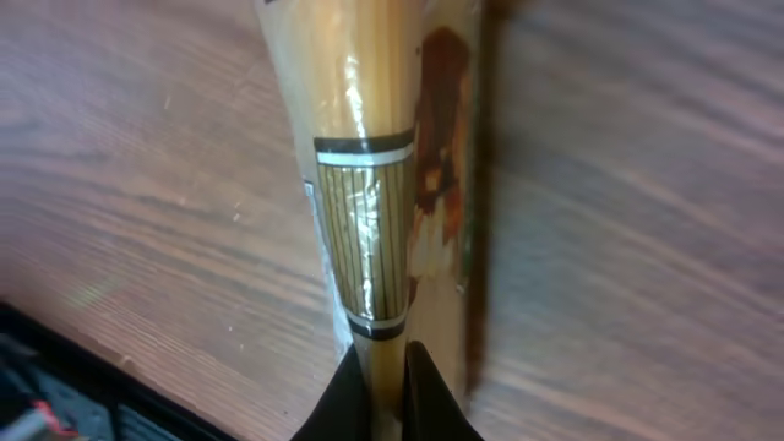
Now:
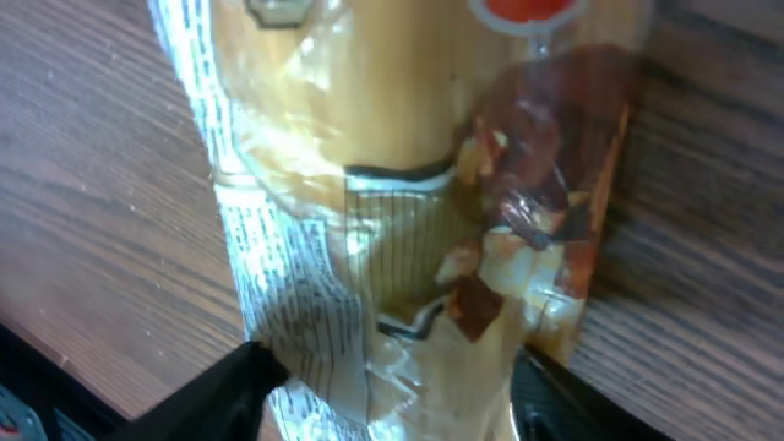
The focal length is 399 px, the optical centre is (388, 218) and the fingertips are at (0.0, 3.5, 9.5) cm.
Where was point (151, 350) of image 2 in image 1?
[231, 345]
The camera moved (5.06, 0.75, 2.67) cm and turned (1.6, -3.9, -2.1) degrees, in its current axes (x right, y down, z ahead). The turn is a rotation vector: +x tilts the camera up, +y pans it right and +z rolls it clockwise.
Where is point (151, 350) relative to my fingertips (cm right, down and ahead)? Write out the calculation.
Match in image 1: (231, 345)
Lens distortion: small
With the camera's turn undone = (231, 345) rotated by (-1.6, 3.9, 2.1) degrees = (256, 349)
Disparity in x = 256 - 151 = 105 px
Pixels from centre = 256 - 388 = -132 px
Depth = (focal length × move right - pixels from centre × move ahead) / disparity = (399 × 5.06 - (-132) × 2.67) / 105 = (2018.94 - (-352.44)) / 105 = 2371.38 / 105 = 22.6 cm
Right of the camera ≈ -13.6 cm
Down from the camera ≈ 7.6 cm
From the fingertips = (right, down, depth) - fingertips = (-13.6, 7.6, 22.6) - (0.0, 3.5, 9.5) = (-13.6, 4.1, 13.1) cm
Would closing now pinch that exact spot? no
